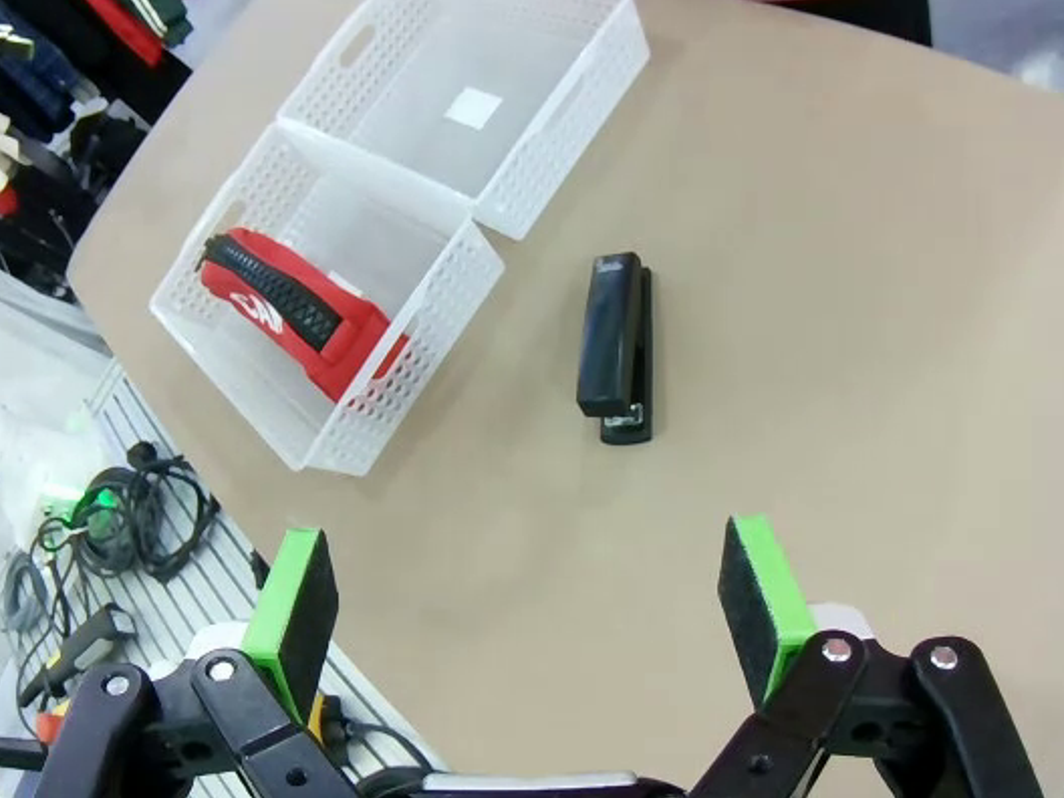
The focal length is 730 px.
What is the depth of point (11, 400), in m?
1.66
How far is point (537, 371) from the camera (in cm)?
50.1
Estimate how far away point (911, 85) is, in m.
0.45
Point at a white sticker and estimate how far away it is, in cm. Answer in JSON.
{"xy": [472, 107], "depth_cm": 63.3}
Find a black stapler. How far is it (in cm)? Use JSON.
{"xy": [617, 359], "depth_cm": 41.7}
